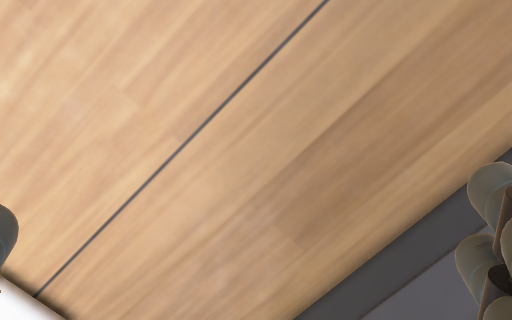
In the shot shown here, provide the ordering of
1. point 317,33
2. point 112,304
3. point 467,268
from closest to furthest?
point 467,268
point 317,33
point 112,304

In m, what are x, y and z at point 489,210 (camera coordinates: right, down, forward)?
(0.059, 0.013, 0.108)

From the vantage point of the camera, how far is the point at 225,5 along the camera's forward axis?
0.677m

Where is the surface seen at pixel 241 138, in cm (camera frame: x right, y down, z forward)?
(-2.6, -3.8, 75.8)

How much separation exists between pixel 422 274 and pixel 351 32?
41.2cm

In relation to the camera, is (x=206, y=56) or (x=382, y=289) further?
(x=382, y=289)

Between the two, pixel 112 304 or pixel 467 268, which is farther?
pixel 112 304

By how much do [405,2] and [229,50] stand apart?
29.1 cm

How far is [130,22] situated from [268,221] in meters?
0.428

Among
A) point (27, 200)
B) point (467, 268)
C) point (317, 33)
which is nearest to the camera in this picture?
point (467, 268)

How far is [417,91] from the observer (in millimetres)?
731

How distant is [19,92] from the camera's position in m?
0.723

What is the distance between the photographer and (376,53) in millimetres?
707

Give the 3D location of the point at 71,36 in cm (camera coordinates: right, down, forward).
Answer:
(-29.9, -20.0, 69.1)

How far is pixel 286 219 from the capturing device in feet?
2.685

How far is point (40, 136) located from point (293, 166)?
1.483 ft

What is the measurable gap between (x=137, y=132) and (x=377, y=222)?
47.9cm

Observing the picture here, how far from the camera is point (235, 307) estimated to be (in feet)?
2.929

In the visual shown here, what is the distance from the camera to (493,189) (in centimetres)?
11.1

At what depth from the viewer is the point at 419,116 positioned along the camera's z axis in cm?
74.7

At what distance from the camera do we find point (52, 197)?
79.5 cm

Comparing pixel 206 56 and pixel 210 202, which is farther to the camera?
pixel 210 202

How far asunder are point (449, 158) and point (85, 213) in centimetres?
68.4
